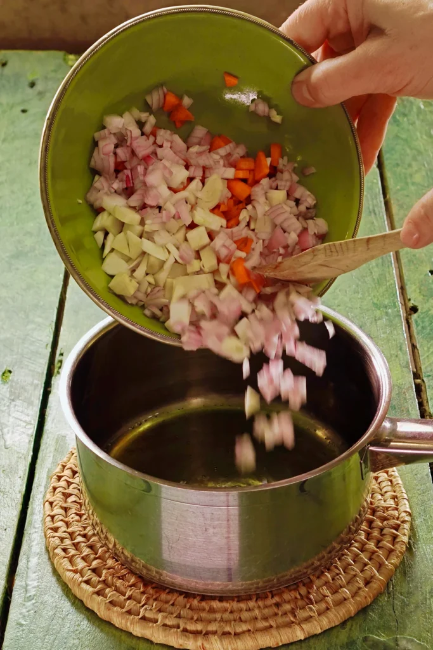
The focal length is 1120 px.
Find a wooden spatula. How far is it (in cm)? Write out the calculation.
Pixel: (333, 258)
Endpoints: (259, 272), (400, 240)
Size in the image = √((400 − 259)² + (272 − 240)²) = 145 px
Actual size ≈ 7.3 cm
Distance from the camera = focal length × actual size / size in the image = 1120 × 7.3 / 145 = 56.4 cm
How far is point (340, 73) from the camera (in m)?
0.555
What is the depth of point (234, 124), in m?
0.604
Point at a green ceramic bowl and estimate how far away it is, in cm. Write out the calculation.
Pixel: (216, 107)
Endpoints: (39, 167), (343, 107)
Size in the image = √((343 − 39)² + (167 − 107)²) = 310 px
Actual size ≈ 15.9 cm
Distance from the camera = focal length × actual size / size in the image = 1120 × 15.9 / 310 = 57.4 cm
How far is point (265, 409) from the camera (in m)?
0.698
